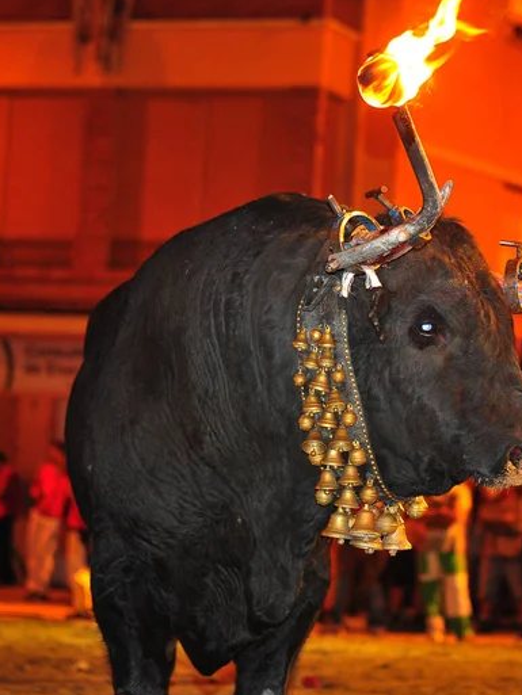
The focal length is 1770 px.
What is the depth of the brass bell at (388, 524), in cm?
559.0
